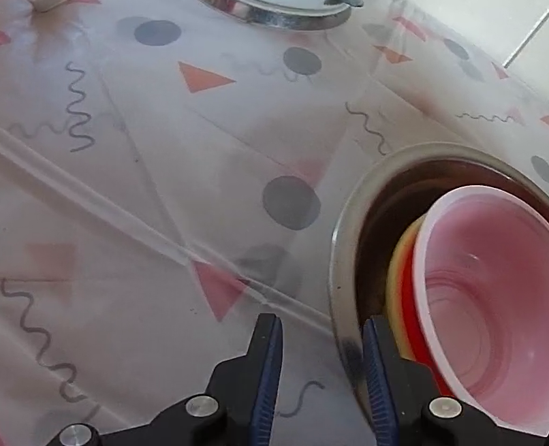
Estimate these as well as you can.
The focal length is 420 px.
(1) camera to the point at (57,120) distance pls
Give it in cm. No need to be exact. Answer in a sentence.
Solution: In camera coordinates, the point at (57,120) has a depth of 20 cm.
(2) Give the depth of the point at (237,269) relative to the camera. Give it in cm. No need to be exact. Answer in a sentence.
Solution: The camera is separated from the point at (237,269) by 19 cm.
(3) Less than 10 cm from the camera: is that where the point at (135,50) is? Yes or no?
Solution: No
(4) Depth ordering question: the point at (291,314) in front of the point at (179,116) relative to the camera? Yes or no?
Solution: Yes
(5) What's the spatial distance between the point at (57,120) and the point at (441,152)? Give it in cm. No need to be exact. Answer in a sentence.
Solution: The point at (57,120) and the point at (441,152) sit about 19 cm from each other.
